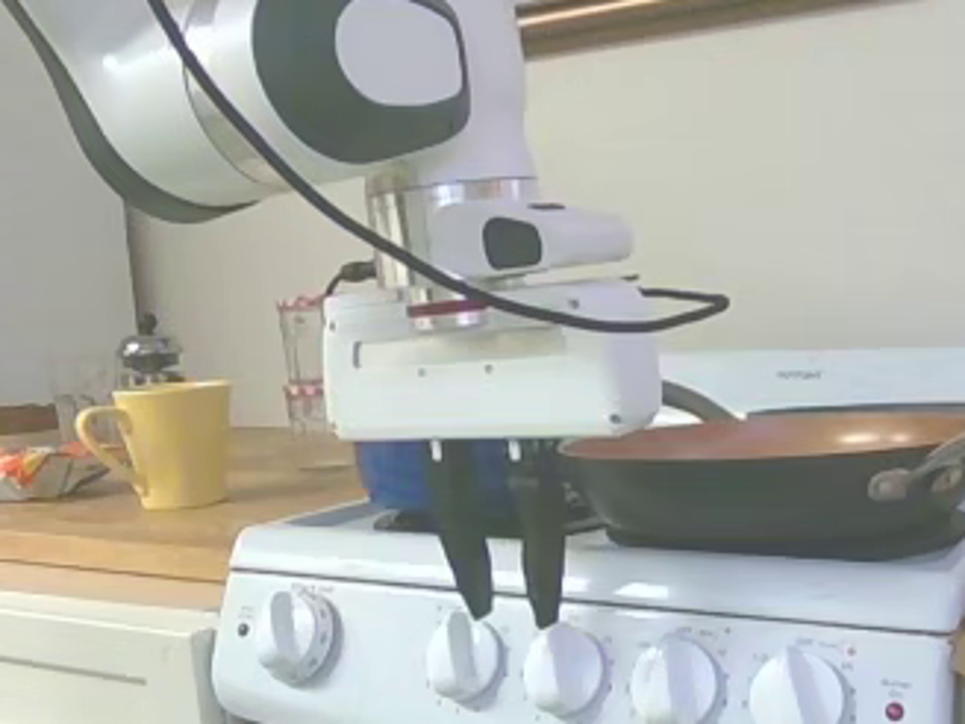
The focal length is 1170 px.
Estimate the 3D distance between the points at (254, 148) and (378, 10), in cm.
7.6
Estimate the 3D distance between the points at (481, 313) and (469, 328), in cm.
1.6
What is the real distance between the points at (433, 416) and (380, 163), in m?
0.147
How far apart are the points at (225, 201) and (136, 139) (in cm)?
4.5
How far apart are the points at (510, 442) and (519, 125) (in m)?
0.156
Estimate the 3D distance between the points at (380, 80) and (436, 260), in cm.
9.6
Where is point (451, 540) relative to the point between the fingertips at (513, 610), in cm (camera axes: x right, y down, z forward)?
-3.3, -3.7, 0.0
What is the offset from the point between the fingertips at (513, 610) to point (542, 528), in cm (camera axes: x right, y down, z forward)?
1.7, -4.6, -2.9
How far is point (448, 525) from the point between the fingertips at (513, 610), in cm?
5.7
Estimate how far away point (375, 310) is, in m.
0.610
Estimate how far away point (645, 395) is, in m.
0.544
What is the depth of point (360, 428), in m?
0.633
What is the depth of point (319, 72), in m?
0.460
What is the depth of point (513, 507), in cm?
59.1
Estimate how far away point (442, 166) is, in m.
0.542
